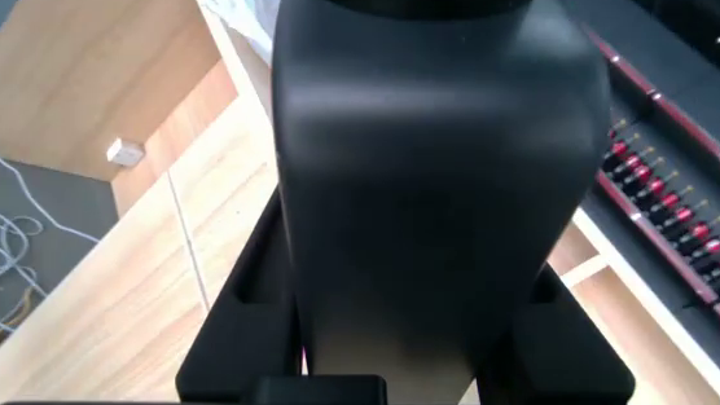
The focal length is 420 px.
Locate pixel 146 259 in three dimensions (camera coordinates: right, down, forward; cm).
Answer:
(-21.2, 5.7, 41.4)

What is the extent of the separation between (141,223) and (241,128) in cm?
16.1

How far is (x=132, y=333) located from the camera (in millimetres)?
404

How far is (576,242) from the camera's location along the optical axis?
24.18 inches

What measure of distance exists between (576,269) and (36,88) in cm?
135.6

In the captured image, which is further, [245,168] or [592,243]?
[592,243]

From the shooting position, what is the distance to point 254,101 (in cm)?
36.8

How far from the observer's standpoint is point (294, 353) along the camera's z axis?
7.5 cm

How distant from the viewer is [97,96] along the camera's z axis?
1.20m

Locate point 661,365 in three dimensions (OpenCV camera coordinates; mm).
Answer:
(404, 219, 574)

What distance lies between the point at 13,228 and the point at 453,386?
1436 millimetres

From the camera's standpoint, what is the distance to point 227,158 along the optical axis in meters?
0.37

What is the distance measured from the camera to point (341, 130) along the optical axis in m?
0.04

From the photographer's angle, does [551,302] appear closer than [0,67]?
Yes

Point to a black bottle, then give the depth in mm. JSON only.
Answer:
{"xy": [429, 154], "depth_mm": 45}

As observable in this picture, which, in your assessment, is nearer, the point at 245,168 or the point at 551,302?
the point at 551,302

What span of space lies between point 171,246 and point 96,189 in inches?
49.40

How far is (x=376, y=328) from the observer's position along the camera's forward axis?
0.07 meters
